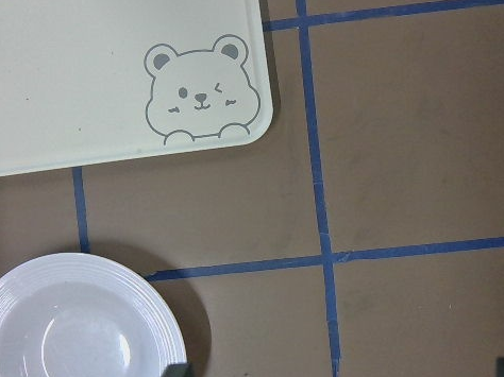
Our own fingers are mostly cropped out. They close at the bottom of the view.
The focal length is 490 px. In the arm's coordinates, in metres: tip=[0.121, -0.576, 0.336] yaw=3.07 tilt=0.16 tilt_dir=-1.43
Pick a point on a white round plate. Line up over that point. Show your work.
White round plate: pixel (72, 339)
Going straight down, the gripper lands at: (330, 264)
Gap right in the image ≈ -0.264 m
Gap up in the image ≈ -0.070 m
Image right, in the arm's axes = (cos(yaw), sin(yaw)) = (cos(3.07), sin(3.07)) = (-0.997, 0.072)
Image up, in the arm's axes = (-sin(yaw), cos(yaw)) = (-0.072, -0.997)
Move = gap right × image right + gap up × image up = -0.264 × (-0.997, 0.072) + (-0.070) × (-0.072, -0.997) = (0.268, 0.051) m
New position = tip + move = (0.121, -0.576) + (0.268, 0.051) = (0.389, -0.525) m
Distance to move = √(0.268² + 0.051²) = 0.273 m
Lined up before moving (within 0.02 m)? 0.273 ≥ 0.02, so no
